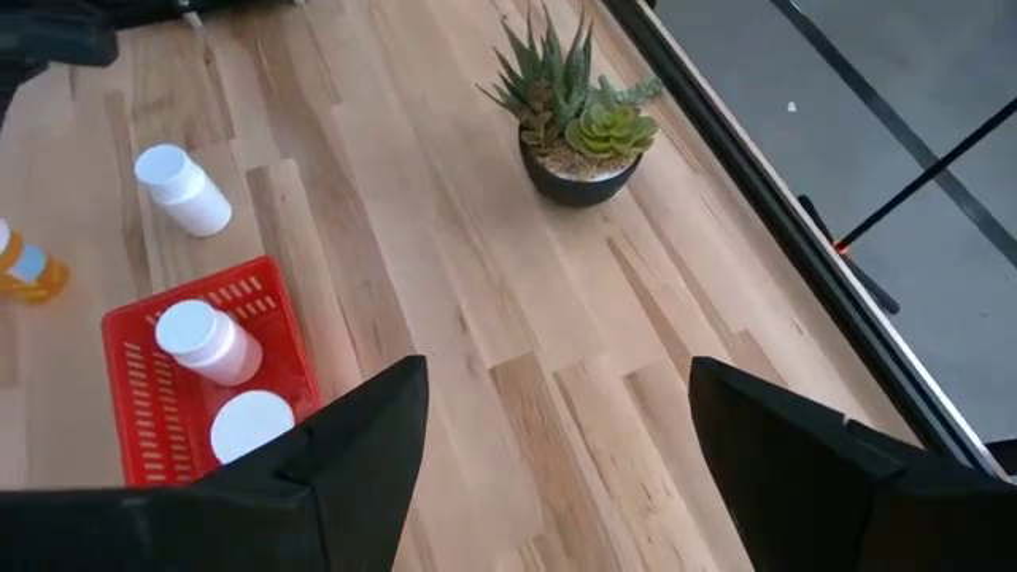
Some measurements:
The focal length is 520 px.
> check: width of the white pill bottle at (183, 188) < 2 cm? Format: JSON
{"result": false}
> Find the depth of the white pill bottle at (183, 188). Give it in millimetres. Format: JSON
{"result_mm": 375}
